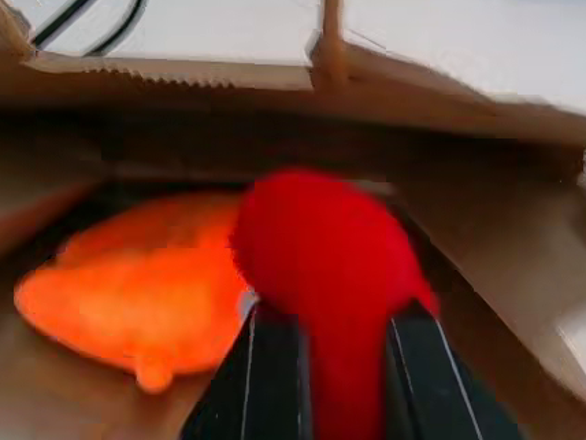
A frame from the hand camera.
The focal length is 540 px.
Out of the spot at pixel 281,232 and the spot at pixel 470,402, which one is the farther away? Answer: The spot at pixel 281,232
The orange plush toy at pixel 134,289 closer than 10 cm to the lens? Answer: No
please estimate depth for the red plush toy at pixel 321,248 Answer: 8 cm
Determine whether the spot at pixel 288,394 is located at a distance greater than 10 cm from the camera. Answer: No
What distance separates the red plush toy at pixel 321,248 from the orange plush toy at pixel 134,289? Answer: 12 cm
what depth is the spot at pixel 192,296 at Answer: 18 cm
